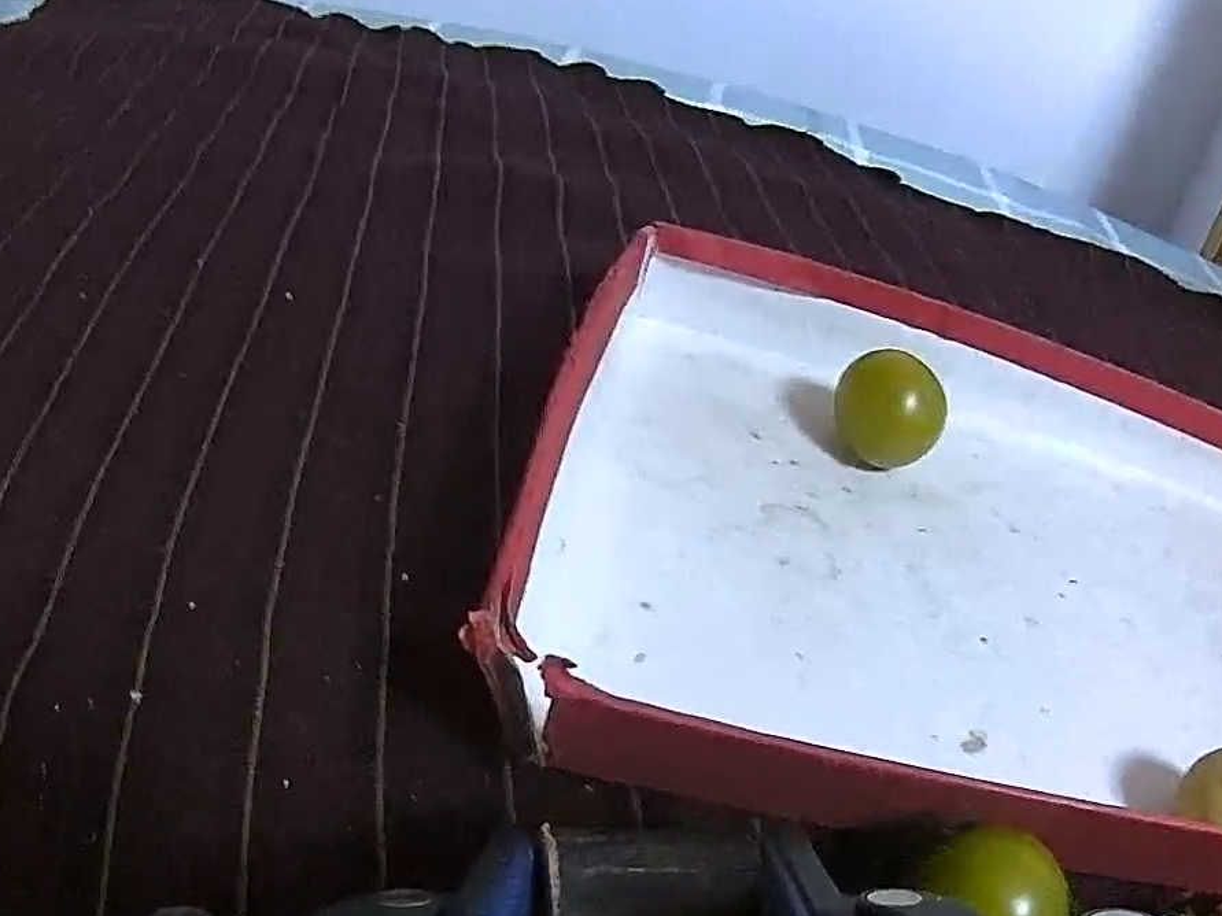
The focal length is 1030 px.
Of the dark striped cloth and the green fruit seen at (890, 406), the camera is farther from the green fruit.
